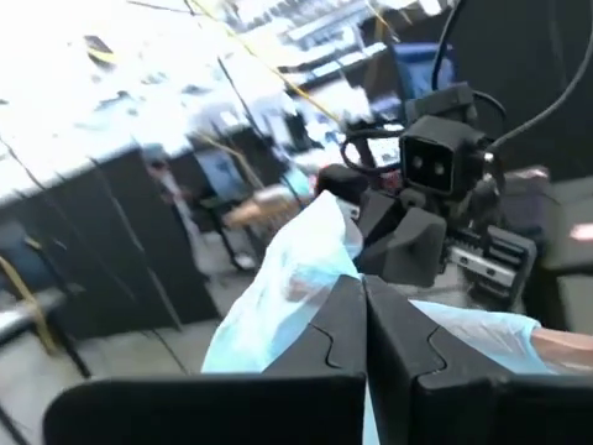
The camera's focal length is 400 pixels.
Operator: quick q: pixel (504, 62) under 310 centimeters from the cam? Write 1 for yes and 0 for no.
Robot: 1
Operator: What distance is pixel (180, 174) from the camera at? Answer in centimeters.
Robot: 402.3 centimeters
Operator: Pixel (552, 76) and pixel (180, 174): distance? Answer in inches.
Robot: 126.6 inches
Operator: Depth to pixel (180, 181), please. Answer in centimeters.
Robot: 403.5 centimeters
